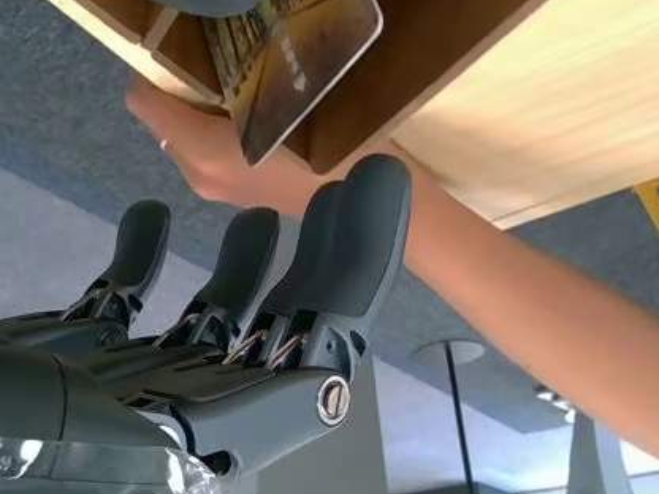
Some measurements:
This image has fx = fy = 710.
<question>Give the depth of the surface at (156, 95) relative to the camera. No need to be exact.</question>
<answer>14in</answer>
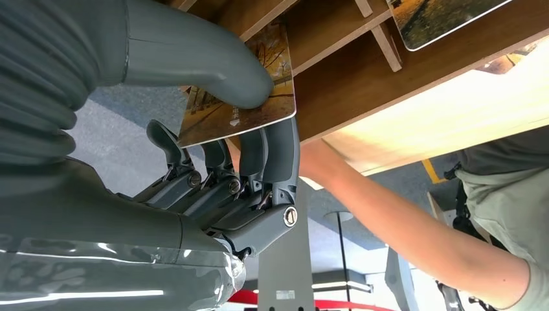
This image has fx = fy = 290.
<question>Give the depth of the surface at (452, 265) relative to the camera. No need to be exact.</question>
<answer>16in</answer>
